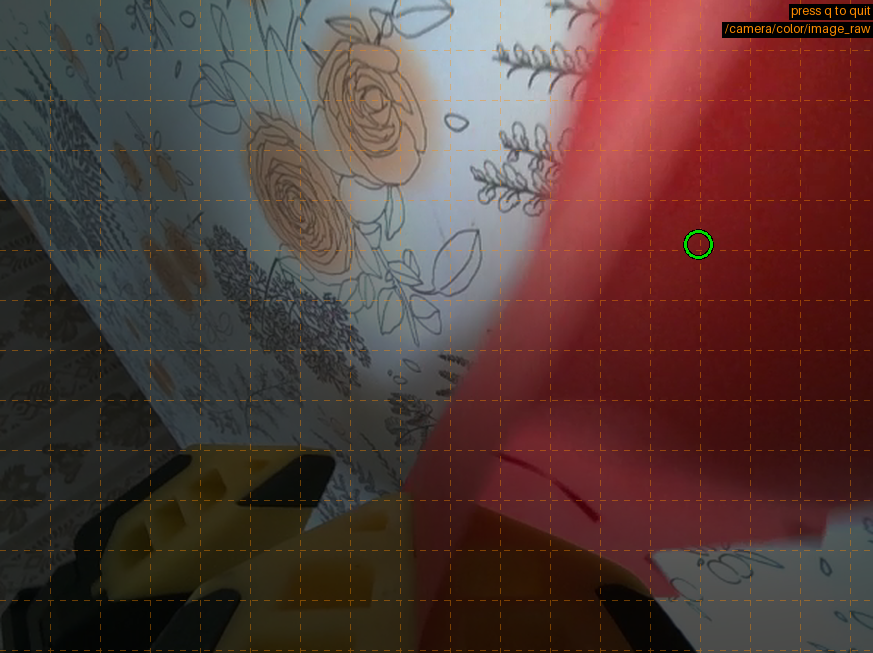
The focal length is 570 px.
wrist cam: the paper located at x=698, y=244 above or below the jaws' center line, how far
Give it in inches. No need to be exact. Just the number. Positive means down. -2
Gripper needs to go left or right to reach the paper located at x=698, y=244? right
